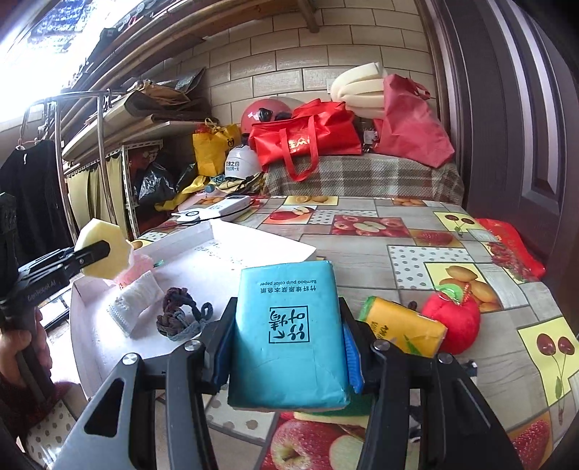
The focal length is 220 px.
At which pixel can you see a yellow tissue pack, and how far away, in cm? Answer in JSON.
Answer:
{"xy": [405, 325], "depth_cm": 14.7}

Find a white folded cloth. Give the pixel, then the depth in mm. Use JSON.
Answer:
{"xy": [136, 300], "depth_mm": 217}

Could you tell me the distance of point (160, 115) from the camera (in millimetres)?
718

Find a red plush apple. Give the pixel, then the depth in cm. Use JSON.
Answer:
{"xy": [452, 318], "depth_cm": 14.6}

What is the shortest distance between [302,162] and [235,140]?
0.45 metres

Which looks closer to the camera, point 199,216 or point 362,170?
point 199,216

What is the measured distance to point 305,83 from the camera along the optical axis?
0.91 metres

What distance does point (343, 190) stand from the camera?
764 millimetres

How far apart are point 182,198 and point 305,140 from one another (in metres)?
0.69

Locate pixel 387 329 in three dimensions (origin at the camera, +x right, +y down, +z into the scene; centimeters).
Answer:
(7.9, 6.6, 15.5)

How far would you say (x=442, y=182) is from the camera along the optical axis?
1.942 feet

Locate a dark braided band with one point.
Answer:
(177, 315)

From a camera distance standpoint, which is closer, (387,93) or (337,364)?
(337,364)

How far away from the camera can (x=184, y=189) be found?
39.32 inches

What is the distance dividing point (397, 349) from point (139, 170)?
1.34 metres

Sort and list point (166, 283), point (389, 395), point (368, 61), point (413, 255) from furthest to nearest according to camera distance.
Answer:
point (368, 61)
point (413, 255)
point (166, 283)
point (389, 395)

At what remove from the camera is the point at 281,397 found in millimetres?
74

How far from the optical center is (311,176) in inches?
30.87

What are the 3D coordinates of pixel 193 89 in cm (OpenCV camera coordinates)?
(-55.1, -91.9, 99.0)

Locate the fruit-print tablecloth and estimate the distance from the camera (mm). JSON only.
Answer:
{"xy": [416, 235], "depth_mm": 387}

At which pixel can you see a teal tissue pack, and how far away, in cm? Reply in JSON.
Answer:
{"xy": [290, 333], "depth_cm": 9.3}

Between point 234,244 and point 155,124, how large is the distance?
2.436 ft

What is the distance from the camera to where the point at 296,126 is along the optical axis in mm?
740
